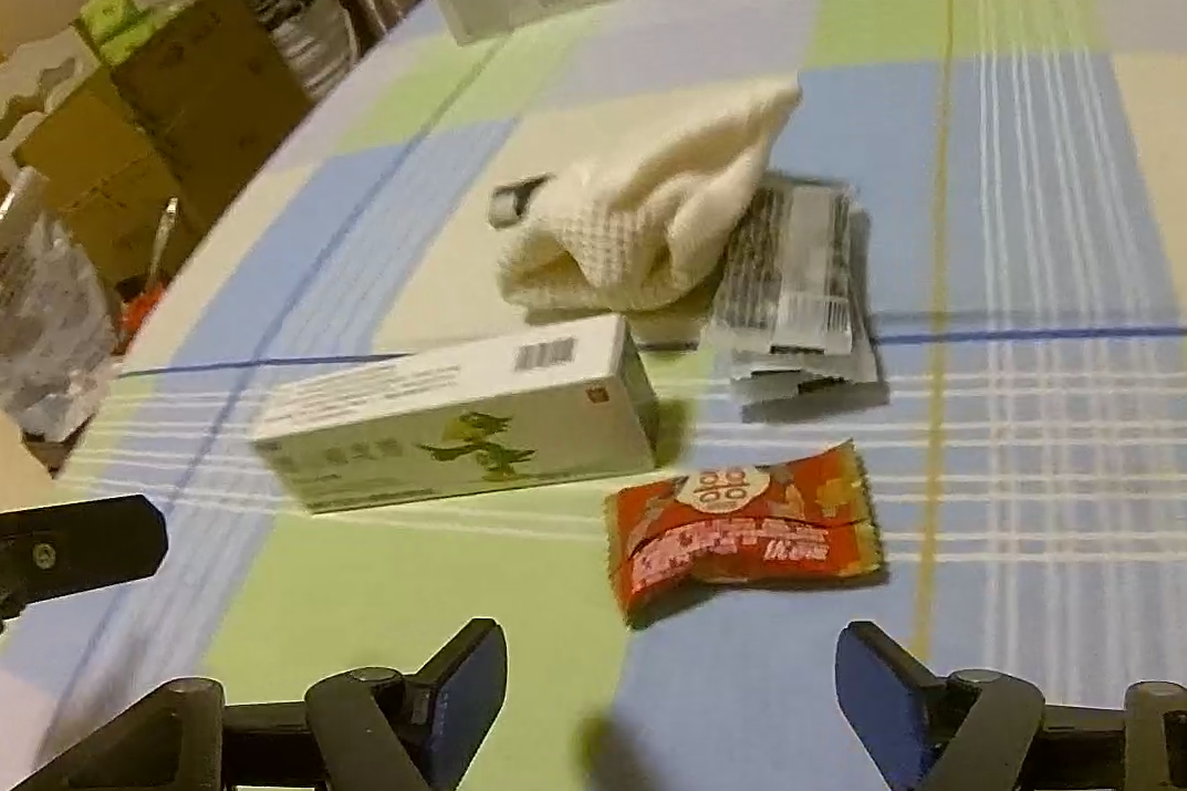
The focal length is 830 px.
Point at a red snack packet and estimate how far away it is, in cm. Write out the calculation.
Position in the image: (779, 520)
Endpoints: (610, 557), (869, 506)
Size in pixels = √((869 − 610)² + (557 − 506)²) = 264 px
Actual size ≈ 6.8 cm
Distance from the camera = focal length × actual size / size in pixels = 830 × 6.8 / 264 = 21.4 cm
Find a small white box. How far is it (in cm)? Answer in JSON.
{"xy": [545, 405], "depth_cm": 22.6}
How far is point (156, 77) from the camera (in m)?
0.92
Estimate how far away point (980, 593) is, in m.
0.18
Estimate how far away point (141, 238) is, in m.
1.00
